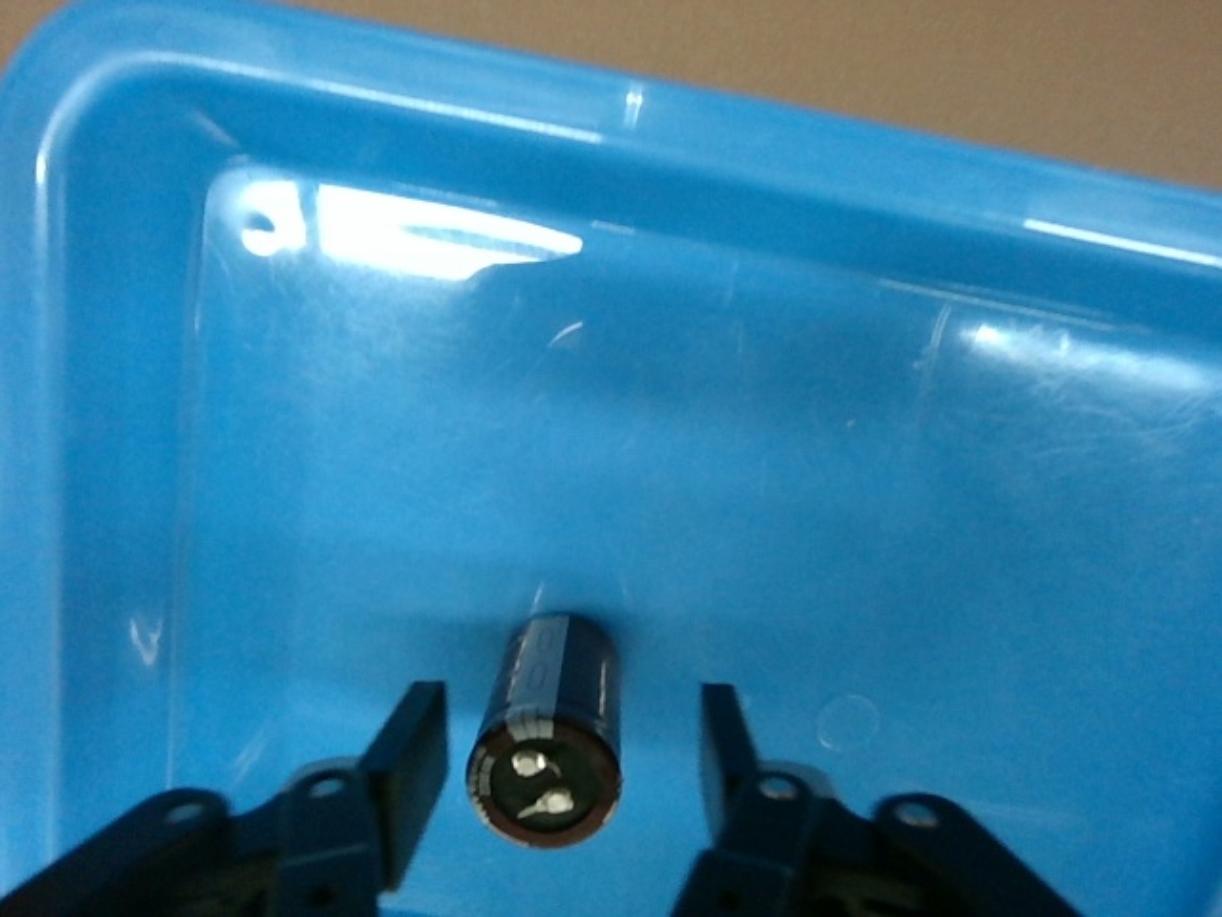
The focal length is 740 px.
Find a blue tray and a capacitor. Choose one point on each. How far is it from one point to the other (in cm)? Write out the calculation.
Blue tray: pixel (115, 383), depth ≈ 15.2 cm
Capacitor: pixel (548, 715), depth ≈ 13.9 cm
Difference in the image plane ≈ 11.1 cm
Depth difference = 15.2 − 13.9 = 1.3 cm
Straight-line distance = √(difference in the image plane² + depth difference²) = √(11.1² + 1.3²) = 11.2 cm
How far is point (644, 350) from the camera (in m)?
0.165
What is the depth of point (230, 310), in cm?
16.3
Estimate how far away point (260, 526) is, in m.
0.175
